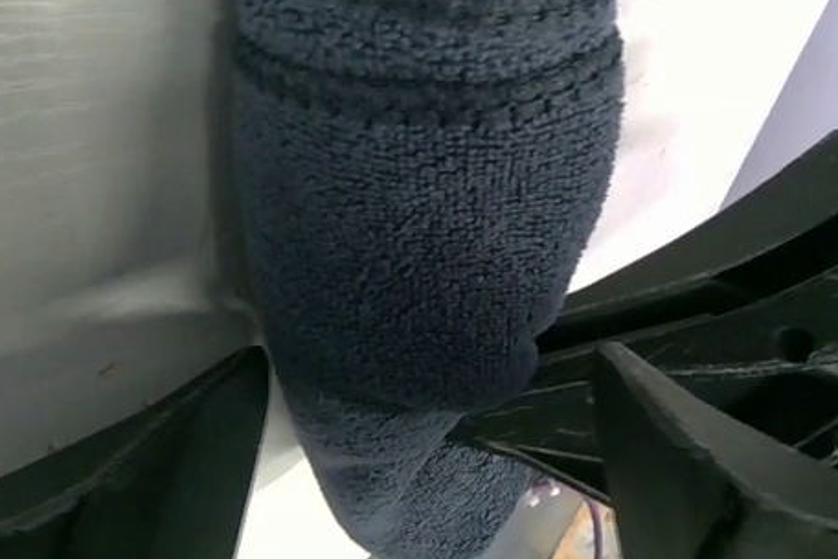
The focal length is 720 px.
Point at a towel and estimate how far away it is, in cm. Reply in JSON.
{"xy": [429, 52], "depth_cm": 8.8}
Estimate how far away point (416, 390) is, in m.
0.12
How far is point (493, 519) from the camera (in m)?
0.18
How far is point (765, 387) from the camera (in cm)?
16.3
